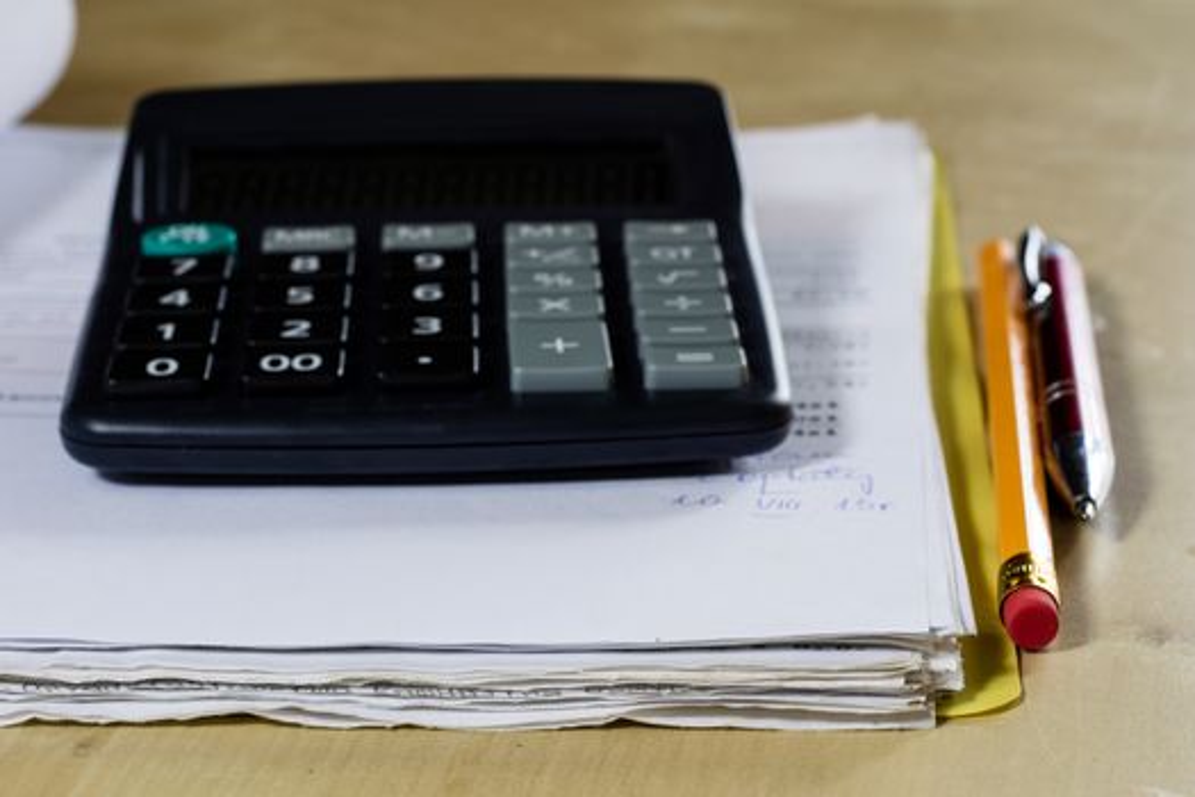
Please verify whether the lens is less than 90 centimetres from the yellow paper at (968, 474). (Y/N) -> Y
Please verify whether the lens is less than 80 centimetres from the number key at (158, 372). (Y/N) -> Y
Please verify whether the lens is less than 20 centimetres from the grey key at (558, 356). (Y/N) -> N
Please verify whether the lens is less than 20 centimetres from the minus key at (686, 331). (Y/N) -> N
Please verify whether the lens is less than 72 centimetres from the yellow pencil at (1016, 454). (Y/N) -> Y
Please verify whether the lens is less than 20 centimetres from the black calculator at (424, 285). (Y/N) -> N
